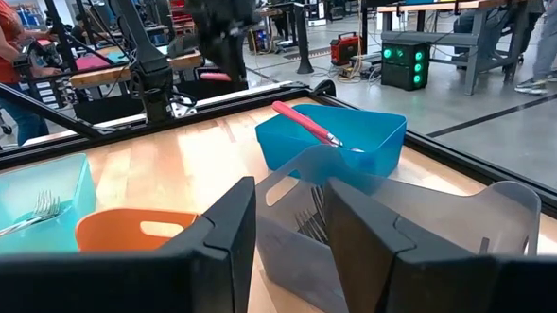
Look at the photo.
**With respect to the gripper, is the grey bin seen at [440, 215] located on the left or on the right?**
Right, no doubt.

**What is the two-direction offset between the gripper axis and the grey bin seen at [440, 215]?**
Move 15.2 centimetres to the right and 10.0 centimetres down.

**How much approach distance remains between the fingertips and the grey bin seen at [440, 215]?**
Approx. 14.0 centimetres.

